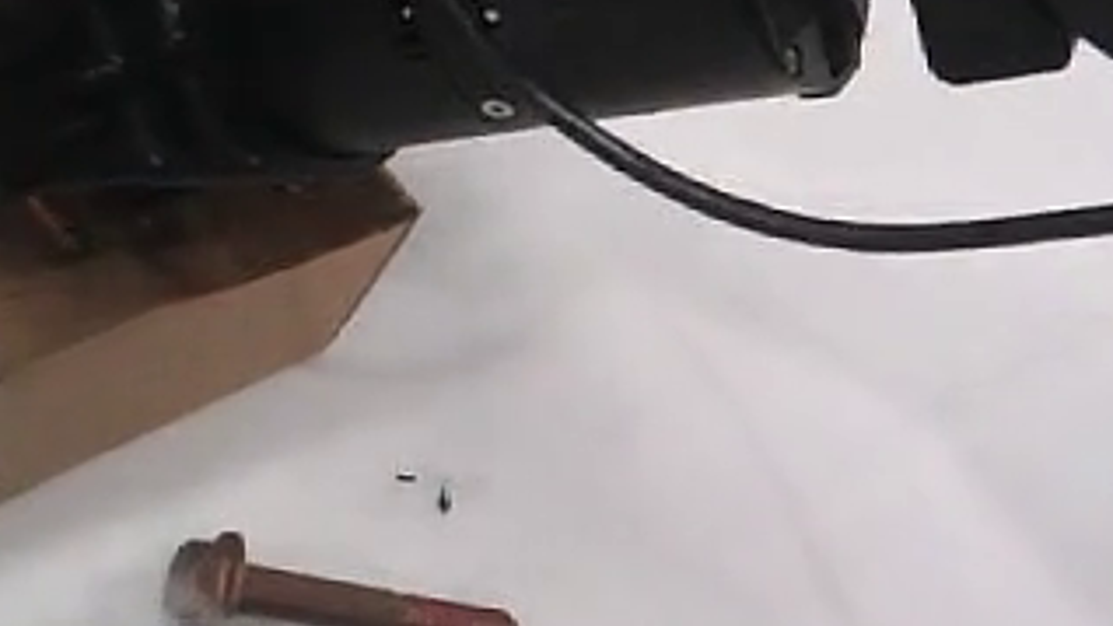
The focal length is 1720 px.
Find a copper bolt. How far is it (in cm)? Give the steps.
Position in the image: (208, 582)
Edges: (168, 572), (498, 609)
Apparent span = √((498 - 168)² + (609 - 572)²) = 332 px
True span ≈ 6.9 cm
Depth = focal length · true span / apparent span = 1720 · 6.9 / 332 = 35.7 cm
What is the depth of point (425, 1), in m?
0.268
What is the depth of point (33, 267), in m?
0.364
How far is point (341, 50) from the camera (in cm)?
28.3
